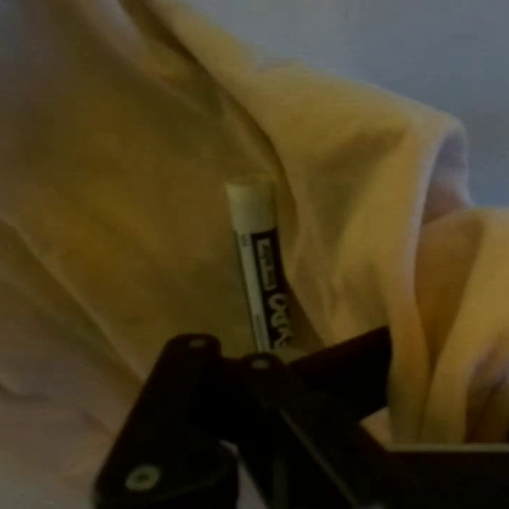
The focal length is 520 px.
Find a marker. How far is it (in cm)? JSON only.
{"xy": [249, 191], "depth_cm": 18.6}
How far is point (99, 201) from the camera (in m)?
0.214
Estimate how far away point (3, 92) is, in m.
0.197
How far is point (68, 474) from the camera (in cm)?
28.4
